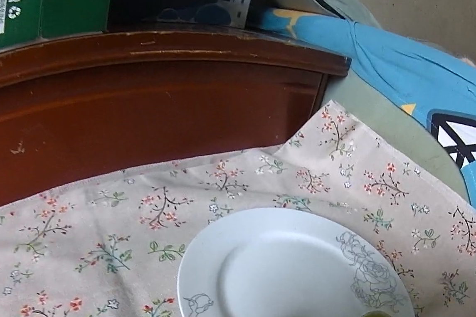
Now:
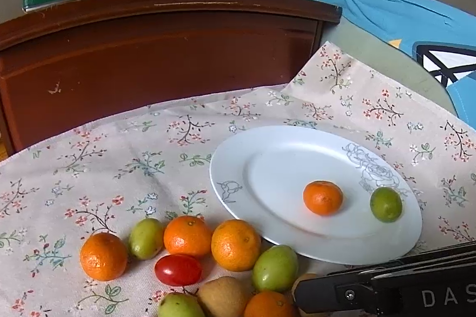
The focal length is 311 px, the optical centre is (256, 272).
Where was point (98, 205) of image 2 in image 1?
[55, 306]
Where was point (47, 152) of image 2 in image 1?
[10, 219]
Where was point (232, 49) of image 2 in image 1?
[221, 106]
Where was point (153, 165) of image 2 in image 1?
[118, 256]
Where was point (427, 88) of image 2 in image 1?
[439, 166]
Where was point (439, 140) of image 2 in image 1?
[445, 227]
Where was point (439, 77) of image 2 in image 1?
[454, 155]
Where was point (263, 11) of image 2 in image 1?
[260, 63]
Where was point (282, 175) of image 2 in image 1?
[262, 281]
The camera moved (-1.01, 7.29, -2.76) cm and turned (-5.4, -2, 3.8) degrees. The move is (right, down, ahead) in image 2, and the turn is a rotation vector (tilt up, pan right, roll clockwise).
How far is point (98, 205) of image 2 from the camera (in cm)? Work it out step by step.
In image 1: (55, 306)
Lens distortion: too large to triangulate
Estimated depth ≈ 23.2 cm
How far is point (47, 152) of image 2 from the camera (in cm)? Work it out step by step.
In image 1: (10, 219)
Lens distortion: too large to triangulate
Estimated depth ≈ 26.5 cm
